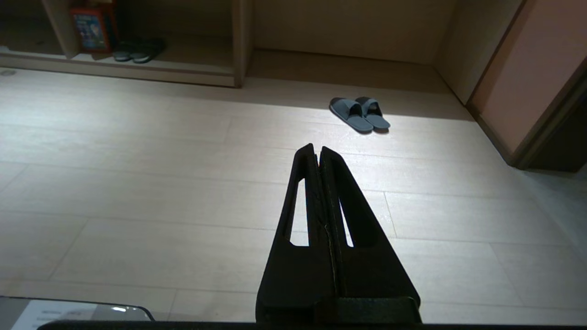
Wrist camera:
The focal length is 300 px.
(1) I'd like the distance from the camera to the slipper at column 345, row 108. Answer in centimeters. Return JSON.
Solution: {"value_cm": 136.0}
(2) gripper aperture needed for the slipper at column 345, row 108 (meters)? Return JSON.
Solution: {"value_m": 0.101}
